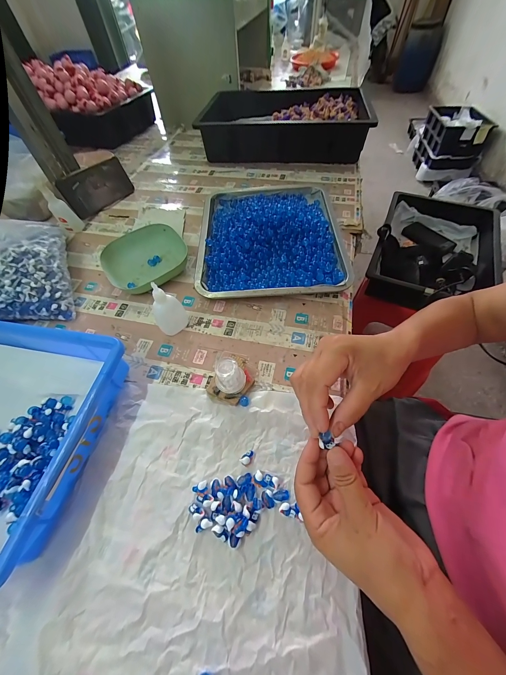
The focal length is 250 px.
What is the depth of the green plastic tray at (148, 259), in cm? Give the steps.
Edges: (106, 277), (183, 240)
Real size ≈ 15.8 cm
Size in pixels = √((183 - 106)² + (277 - 240)²) = 85 px
Depth = focal length × real size / size in pixels = 250 × 15.8 / 85 = 46.5 cm
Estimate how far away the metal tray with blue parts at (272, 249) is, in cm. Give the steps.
Edges: (195, 266), (351, 266)
Real size ≈ 29.7 cm
Size in pixels = 351 - 195 = 156 px
Depth = focal length × real size / size in pixels = 250 × 29.7 / 156 = 47.6 cm
